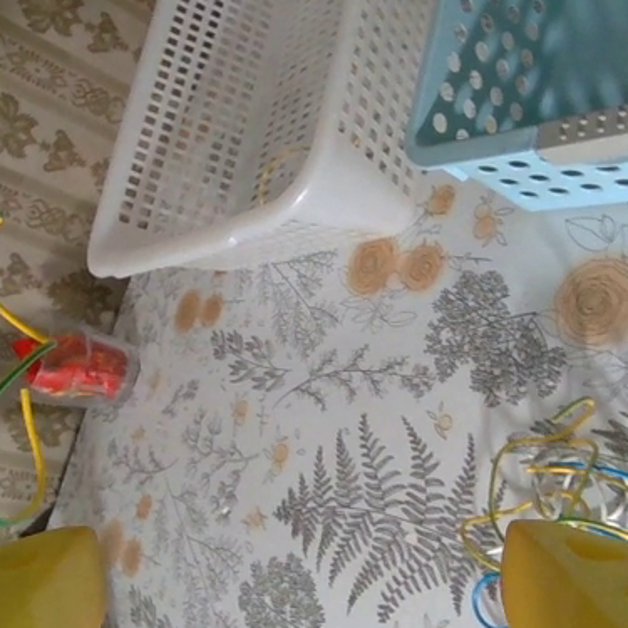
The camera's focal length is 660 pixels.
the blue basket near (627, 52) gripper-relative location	right 6.1 inches, then up 2.0 inches, then forward 9.9 inches
